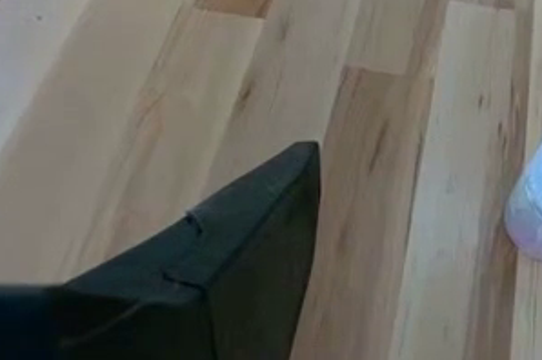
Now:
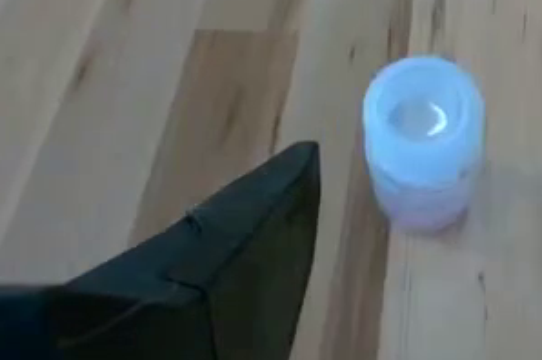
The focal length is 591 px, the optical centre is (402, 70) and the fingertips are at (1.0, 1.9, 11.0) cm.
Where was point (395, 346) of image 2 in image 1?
[524, 358]
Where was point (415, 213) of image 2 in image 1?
[541, 243]
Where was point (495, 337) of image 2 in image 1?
out of view
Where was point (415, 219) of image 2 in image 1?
[541, 247]
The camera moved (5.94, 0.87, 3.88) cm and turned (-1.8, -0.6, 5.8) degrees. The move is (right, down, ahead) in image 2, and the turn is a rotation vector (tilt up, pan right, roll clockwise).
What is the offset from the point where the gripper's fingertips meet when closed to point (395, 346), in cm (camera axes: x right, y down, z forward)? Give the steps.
Same point in image 1: (524, 358)
Lens distortion: small
Without the rotation = (524, 358) rotated by (1.8, 0.6, -5.8) degrees = (556, 322)
Parallax in x = 556 − 395 = 161 px
Pixels from centre = 556 − 402 = 154 px
Depth = (focal length × move right − pixels from centre × move ahead) ÷ parallax = (591 × 5.94 − 154 × 3.88) ÷ 161 = (3510.54 − 597.52) ÷ 161 = 2913.02 ÷ 161 = 18.1 cm
Right of the camera = (x − centre x) × depth ÷ focal length = (395 − 402) × 18.1 ÷ 591 = -0.2 cm
Down from the camera = (y − centre y) × depth ÷ focal length = (346 − 70) × 18.1 ÷ 591 = 8.5 cm
From the fingertips = (right, down, depth) − fingertips = (-0.2, 8.5, 18.1) − (1.0, 1.9, 11.0) = (-1.2, 6.6, 7.1) cm
Is that point where the fingertips would close? no
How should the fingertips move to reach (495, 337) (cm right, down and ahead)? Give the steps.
Same point in image 1: out of view, so can't triangulate
Depth ≈ 18.0 cm
Right of the camera = (x − centre x) × depth ÷ focal length = (495 − 402) × 18.0 ÷ 591 = 2.8 cm
Down from the camera = (y − centre y) × depth ÷ focal length = (337 − 70) × 18.0 ÷ 591 = 8.1 cm
From the fingertips = (right, down, depth) − fingertips = (2.8, 8.1, 18.0) − (1.0, 1.9, 11.0) = (1.8, 6.2, 7.0) cm
Is that point where the fingertips would close? no
